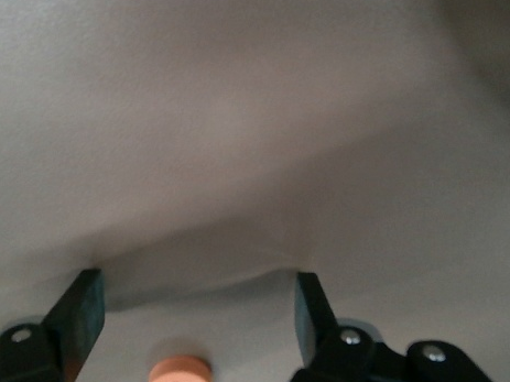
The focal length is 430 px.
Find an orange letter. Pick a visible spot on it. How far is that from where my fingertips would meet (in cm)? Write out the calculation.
Where the fingertips would meet: pixel (202, 290), depth ≈ 16.4 cm
Orange letter: pixel (178, 377), depth ≈ 16.0 cm
Forward = object depth - fingertip depth = 16.0 - 16.4 = -0.4 cm
Right of the fingertips ≈ -0.9 cm
Down from the fingertips ≈ 3.2 cm
Straight-line distance = sqrt(forward^2 + right^2 + down^2) = sqrt((-0.4)^2 + (-0.9)^2 + 3.2^2) = 3.3 cm
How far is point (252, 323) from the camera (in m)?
0.161
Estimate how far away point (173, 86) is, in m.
0.131
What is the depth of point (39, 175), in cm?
13.8
